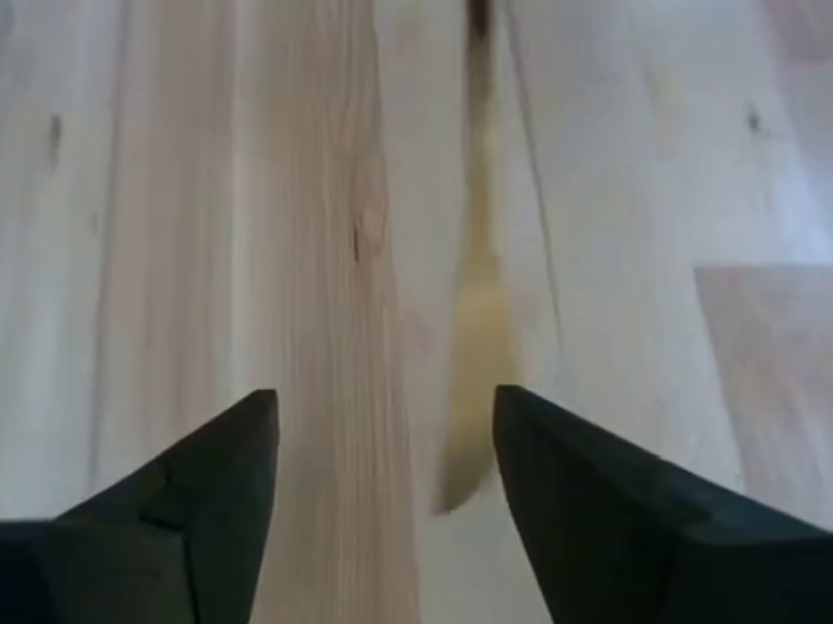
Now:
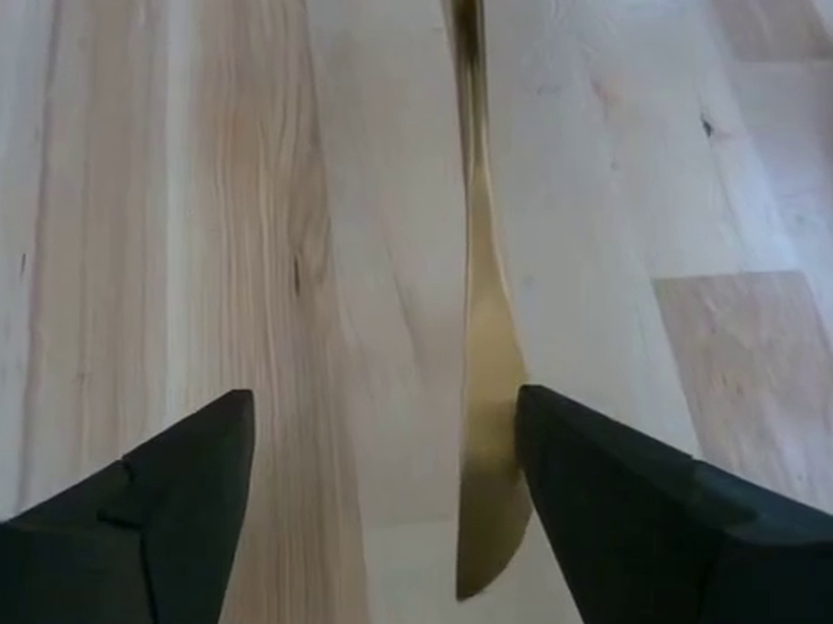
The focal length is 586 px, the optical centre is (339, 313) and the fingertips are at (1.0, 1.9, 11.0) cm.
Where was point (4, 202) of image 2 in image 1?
[77, 161]
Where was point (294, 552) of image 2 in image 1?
[349, 522]
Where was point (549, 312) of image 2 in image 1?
[593, 293]
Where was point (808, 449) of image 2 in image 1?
[832, 438]
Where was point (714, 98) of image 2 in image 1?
[762, 97]
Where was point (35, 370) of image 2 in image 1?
[105, 333]
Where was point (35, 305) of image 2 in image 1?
[105, 270]
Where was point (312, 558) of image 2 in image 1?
[365, 529]
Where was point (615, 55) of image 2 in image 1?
[667, 48]
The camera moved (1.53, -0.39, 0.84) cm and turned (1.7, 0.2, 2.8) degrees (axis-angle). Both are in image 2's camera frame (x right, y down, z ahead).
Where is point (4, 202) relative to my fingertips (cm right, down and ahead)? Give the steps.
Match in image 1: (77, 161)
Lens distortion: small
Without the rotation = (77, 161) rotated by (-1.7, -0.2, -2.8) degrees = (70, 192)
Parallax in x = 70 - 4 = 66 px
Pixels from centre = 70 - 339 = -269 px
Depth = (focal length * move right - pixels from centre * move ahead) / parallax = (586 * 1.53 - (-269) * 0.84) / 66 = (896.58 - (-225.96)) / 66 = 1122.54 / 66 = 17.0 cm
Right of the camera = (x - centre x) * depth / focal length = (4 - 339) * 17.0 / 586 = -9.7 cm
Down from the camera = (y - centre y) * depth / focal length = (202 - 313) * 17.0 / 586 = -3.2 cm
From the fingertips = (right, down, depth) - fingertips = (-9.7, -3.2, 17.0) - (1.0, 1.9, 11.0) = (-10.7, -5.1, 6.0) cm
Would closing now pinch that exact spot? no
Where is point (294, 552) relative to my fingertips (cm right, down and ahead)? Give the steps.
Match in image 1: (349, 522)
Lens distortion: small
Without the rotation = (349, 522) rotated by (-1.7, -0.2, -2.8) degrees = (358, 541)
Parallax in x = 358 - 294 = 64 px
Pixels from centre = 358 - 339 = 19 px
Depth = (focal length * move right - pixels from centre * move ahead) / parallax = (586 * 1.53 - 19 * 0.84) / 64 = (896.58 - 15.96) / 64 = 880.62 / 64 = 13.8 cm
Right of the camera = (x - centre x) * depth / focal length = (294 - 339) * 13.8 / 586 = -1.1 cm
Down from the camera = (y - centre y) * depth / focal length = (552 - 313) * 13.8 / 586 = 5.6 cm
From the fingertips = (right, down, depth) - fingertips = (-1.1, 5.6, 13.8) - (1.0, 1.9, 11.0) = (-2.1, 3.7, 2.8) cm
Would closing now pinch that exact spot? no
